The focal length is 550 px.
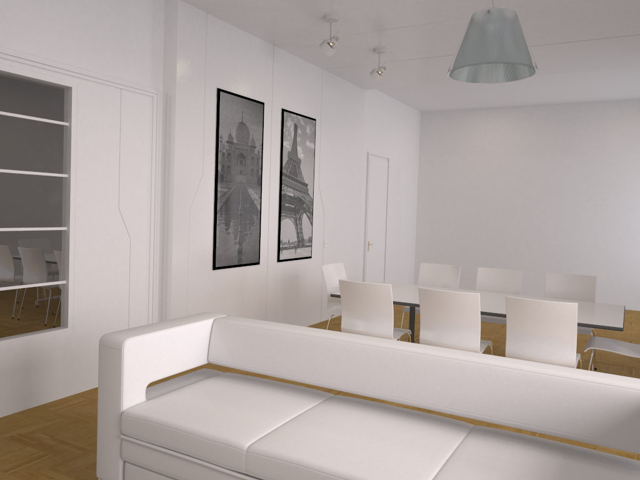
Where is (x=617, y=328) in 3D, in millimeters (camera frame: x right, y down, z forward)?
(2164, 727, 4027)

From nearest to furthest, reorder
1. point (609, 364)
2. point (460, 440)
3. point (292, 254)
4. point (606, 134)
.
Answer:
point (460, 440) → point (609, 364) → point (292, 254) → point (606, 134)

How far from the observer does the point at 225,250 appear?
5591 millimetres

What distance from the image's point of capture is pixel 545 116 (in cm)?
984

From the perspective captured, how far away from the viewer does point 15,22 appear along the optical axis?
3800mm

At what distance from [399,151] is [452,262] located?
241cm

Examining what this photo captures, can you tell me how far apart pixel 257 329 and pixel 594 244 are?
321 inches

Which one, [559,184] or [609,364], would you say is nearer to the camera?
[609,364]

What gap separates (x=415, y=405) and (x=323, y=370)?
0.50 metres

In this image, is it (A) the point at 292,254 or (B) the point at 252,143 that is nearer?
(B) the point at 252,143

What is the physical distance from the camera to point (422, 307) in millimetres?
4359

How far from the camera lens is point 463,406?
248cm

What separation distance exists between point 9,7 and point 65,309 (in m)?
2.19

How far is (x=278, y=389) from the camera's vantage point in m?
3.01

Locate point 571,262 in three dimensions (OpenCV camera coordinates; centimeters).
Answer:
(439, 59, 966)

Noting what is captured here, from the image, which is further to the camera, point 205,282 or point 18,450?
point 205,282

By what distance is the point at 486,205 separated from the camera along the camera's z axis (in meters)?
10.4

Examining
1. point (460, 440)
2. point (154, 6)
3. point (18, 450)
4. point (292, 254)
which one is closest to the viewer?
point (460, 440)

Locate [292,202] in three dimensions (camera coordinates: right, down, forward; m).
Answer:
(-0.33, -0.31, 6.64)

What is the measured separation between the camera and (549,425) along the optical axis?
7.55 feet

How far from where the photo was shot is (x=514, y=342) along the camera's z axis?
4040 millimetres

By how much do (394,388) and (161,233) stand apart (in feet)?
10.1

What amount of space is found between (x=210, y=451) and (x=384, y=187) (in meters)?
7.47
